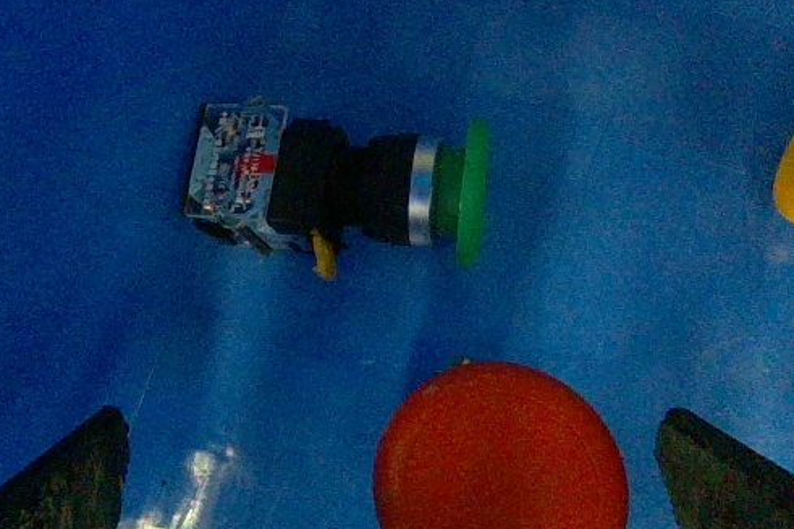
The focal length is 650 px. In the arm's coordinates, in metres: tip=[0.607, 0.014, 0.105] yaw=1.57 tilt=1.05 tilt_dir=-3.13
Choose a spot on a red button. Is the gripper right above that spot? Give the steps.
Red button: pixel (502, 490)
Where the gripper would land: (390, 400)
Error right in the picture ~ 0.015 m
Error up in the picture ~ -0.015 m
Picture right, in the arm's axes = (cos(yaw), sin(yaw)) = (cos(1.57), sin(1.57)) = (0.001, 1.000)
Picture up, in the arm's axes = (-sin(yaw), cos(yaw)) = (-1.000, 0.001)
Move = error right * picture right + error up * picture up = 0.015 * (0.001, 1.000) + (-0.015) * (-1.000, 0.001) = (0.015, 0.015) m
Target = tip + move = (0.607, 0.014) + (0.015, 0.015) = (0.622, 0.029) m
Distance to move = sqrt(0.015**2 + 0.015**2) = 0.021 m
Lined up (within 0.02 m)? 0.021 >= 0.02, so no
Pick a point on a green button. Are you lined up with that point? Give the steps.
Green button: pixel (342, 188)
Where the gripper would land: (390, 400)
Error right in the picture ~ -0.007 m
Error up in the picture ~ 0.072 m
Picture right, in the arm's axes = (cos(yaw), sin(yaw)) = (cos(1.57), sin(1.57)) = (0.001, 1.000)
Picture up, in the arm's axes = (-sin(yaw), cos(yaw)) = (-1.000, 0.001)
Move = error right * picture right + error up * picture up = -0.007 * (0.001, 1.000) + 0.072 * (-1.000, 0.001) = (-0.072, -0.007) m
Target = tip + move = (0.607, 0.014) + (-0.072, -0.007) = (0.535, 0.007) m
Distance to move = sqrt((-0.072)**2 + (-0.007)**2) = 0.072 m
Lined up (within 0.02 m)? 0.072 >= 0.02, so no
